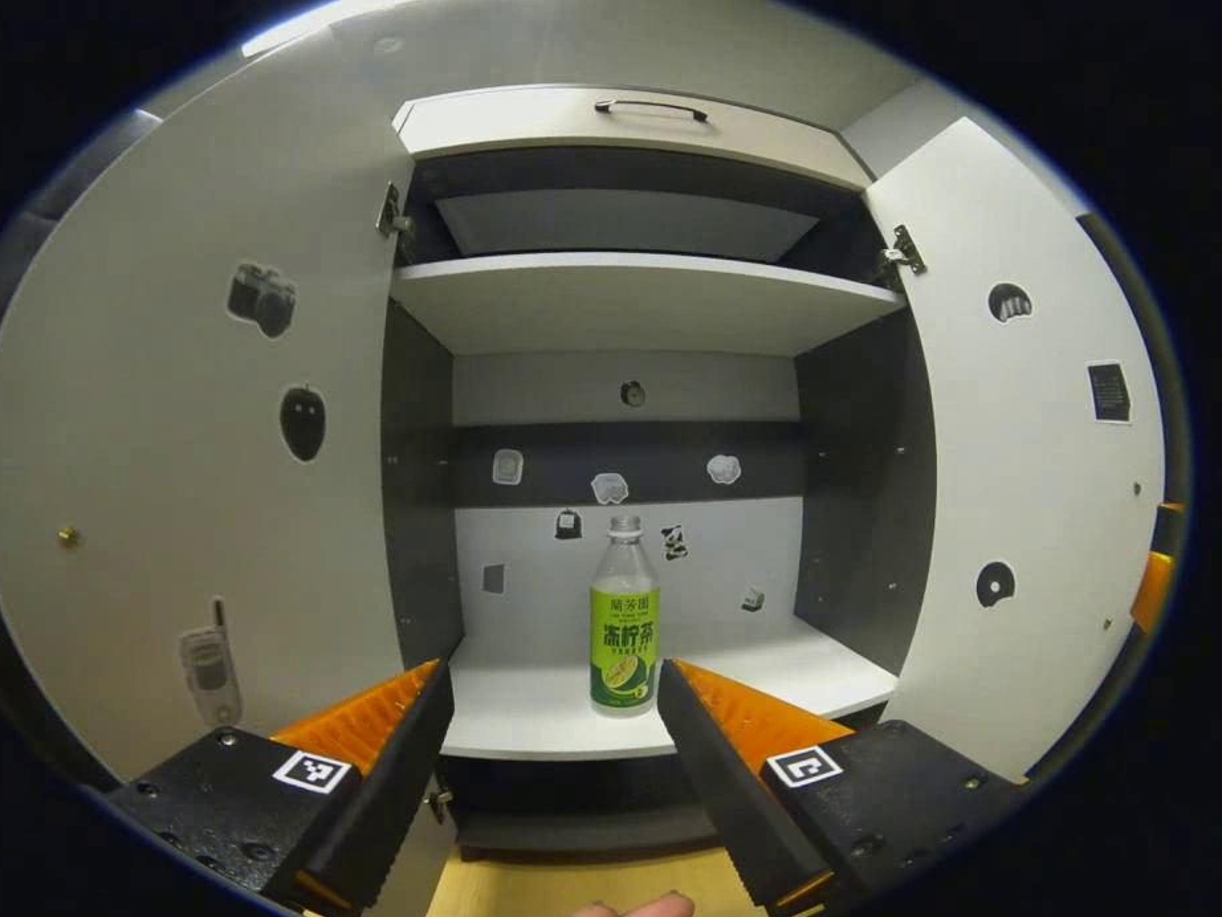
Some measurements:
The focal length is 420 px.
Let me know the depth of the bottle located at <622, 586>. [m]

0.319 meters

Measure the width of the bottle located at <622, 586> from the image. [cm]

5.3 centimeters

